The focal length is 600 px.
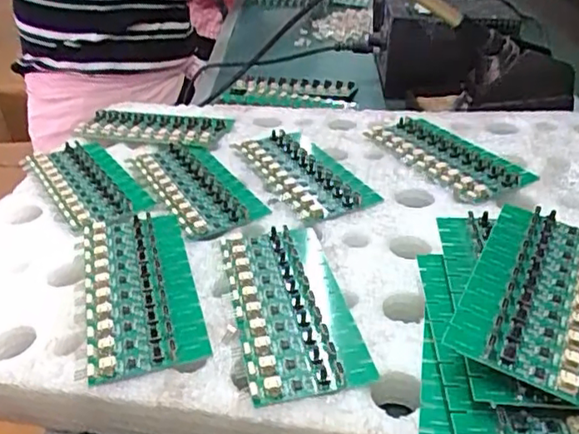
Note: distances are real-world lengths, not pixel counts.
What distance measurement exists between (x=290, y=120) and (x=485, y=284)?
31.3 cm

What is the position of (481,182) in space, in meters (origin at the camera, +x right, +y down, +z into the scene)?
(0.139, -0.025, 0.439)

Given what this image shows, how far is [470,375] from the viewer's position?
0.264 meters

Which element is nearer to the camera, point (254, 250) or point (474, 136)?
point (254, 250)

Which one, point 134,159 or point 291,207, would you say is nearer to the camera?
point 291,207

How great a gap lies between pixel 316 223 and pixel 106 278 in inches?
5.59

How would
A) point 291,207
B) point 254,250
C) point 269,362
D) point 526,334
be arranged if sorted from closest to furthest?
point 526,334 < point 269,362 < point 254,250 < point 291,207

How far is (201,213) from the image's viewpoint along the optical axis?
426 mm

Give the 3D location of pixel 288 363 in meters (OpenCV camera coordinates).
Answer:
(-0.001, 0.073, 0.302)

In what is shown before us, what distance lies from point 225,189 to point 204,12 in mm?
1292

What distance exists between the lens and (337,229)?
40.6cm

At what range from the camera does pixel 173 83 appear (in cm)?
100.3

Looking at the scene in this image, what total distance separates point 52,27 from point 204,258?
67.2 cm

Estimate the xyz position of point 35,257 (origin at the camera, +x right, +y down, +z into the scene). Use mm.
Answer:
(-165, 26, 392)

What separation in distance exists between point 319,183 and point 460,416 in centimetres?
22.8

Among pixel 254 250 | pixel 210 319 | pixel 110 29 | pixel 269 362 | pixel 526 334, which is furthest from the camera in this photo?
pixel 110 29

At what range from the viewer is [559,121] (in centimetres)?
52.7

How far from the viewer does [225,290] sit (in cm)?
35.1

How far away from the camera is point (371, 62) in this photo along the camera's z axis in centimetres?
75.8

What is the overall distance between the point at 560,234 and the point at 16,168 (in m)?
1.550

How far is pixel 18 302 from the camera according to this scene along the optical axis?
362mm

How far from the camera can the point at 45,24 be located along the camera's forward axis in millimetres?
894

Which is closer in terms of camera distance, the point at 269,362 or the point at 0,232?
the point at 269,362
